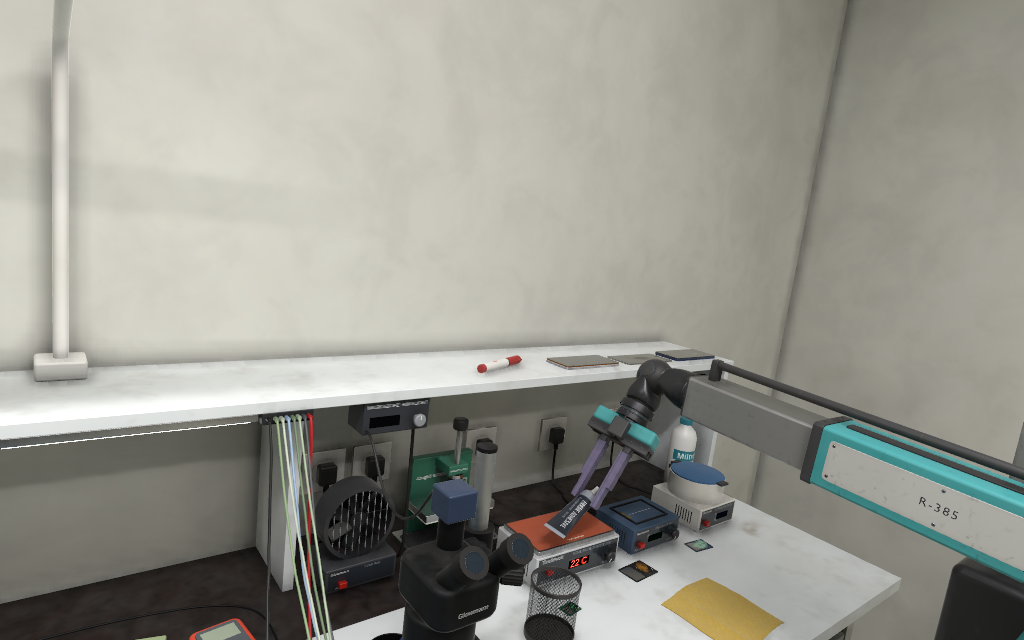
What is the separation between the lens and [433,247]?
4.054ft

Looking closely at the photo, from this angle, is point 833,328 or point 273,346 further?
point 833,328

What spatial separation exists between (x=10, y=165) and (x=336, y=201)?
0.453 m

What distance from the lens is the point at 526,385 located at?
1.154 m

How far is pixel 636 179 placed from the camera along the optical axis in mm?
1555

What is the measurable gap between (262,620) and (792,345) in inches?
73.37

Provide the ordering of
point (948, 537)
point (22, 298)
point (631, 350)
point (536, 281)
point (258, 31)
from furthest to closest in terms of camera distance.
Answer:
1. point (631, 350)
2. point (536, 281)
3. point (258, 31)
4. point (22, 298)
5. point (948, 537)

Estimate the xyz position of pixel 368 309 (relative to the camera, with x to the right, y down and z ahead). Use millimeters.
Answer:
(-277, -20, 1176)

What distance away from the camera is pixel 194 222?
0.964 meters

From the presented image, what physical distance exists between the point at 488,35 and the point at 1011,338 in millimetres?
1603

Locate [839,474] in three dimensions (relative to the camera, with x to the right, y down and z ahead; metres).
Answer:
(0.471, 0.222, 0.876)

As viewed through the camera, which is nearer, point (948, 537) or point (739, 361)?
point (948, 537)

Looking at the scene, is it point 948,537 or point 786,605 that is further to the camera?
point 786,605

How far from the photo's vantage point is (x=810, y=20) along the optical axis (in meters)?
1.882

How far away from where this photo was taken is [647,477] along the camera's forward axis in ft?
5.484

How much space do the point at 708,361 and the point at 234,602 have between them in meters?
1.147

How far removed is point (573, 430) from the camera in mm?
1601

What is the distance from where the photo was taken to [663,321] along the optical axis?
5.705ft

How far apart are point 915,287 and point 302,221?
5.803 ft

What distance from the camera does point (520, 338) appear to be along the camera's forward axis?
1426 mm

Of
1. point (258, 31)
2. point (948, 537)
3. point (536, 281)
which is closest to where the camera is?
point (948, 537)

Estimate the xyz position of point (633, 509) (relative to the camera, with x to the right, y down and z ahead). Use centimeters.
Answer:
(26.7, 41.6, 133.7)

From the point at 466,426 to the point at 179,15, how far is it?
2.675 feet
